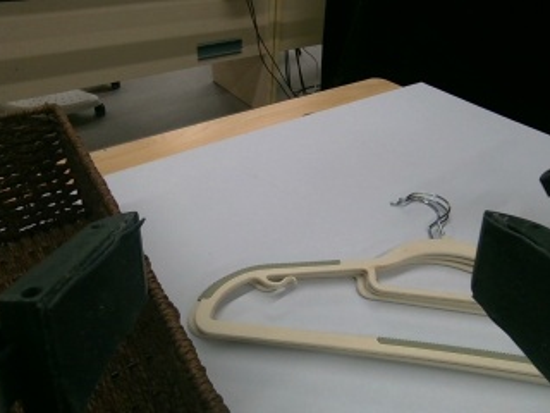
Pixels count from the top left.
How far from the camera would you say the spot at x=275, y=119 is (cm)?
roughly 60.6 centimeters
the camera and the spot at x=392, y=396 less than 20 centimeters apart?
no
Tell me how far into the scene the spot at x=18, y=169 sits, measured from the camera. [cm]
roughly 31.5 centimeters
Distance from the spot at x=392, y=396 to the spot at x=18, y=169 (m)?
roughly 0.346 meters
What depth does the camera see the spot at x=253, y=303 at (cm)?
roughly 30.5 centimeters
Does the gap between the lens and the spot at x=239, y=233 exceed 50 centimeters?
no
